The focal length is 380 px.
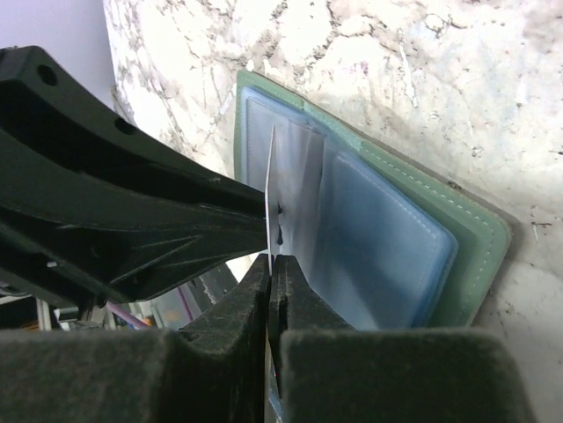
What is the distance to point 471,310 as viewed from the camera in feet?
0.355

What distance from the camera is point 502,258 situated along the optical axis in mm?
98

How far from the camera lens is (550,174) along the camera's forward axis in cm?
8.7

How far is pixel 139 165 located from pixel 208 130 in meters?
0.132

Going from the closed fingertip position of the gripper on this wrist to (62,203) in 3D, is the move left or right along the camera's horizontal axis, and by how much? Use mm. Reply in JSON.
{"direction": "left", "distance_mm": 71}

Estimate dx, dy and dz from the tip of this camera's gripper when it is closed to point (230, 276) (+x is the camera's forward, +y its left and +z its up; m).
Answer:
(0.178, 0.042, -0.036)

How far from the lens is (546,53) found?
0.082 meters

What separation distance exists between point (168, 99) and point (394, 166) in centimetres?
29.1

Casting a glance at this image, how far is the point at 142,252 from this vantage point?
16.9 centimetres

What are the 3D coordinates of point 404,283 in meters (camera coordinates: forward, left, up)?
(0.124, -0.041, -0.024)

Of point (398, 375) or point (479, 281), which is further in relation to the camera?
point (479, 281)

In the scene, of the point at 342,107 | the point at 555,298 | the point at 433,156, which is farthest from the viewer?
the point at 342,107

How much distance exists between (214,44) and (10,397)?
242mm

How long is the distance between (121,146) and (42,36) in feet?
1.795

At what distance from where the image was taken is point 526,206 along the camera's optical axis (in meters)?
0.093

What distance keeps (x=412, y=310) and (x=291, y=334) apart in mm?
100

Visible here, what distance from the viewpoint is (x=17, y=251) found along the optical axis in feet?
0.480

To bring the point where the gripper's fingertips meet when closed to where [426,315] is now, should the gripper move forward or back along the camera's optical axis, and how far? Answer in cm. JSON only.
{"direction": "back", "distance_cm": 2.9}

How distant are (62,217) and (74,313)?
63 millimetres

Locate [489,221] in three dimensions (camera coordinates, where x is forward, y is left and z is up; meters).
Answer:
(0.098, -0.055, -0.003)

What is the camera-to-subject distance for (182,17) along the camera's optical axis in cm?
27.7

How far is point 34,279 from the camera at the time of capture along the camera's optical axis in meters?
0.153

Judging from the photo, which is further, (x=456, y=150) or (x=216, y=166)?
(x=216, y=166)

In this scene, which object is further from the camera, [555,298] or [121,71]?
[121,71]

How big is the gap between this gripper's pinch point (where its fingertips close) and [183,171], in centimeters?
5.7

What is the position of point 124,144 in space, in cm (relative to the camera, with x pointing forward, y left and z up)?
(15.5, 6.3, 2.7)

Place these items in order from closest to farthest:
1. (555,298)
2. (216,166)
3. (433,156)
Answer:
(555,298)
(433,156)
(216,166)
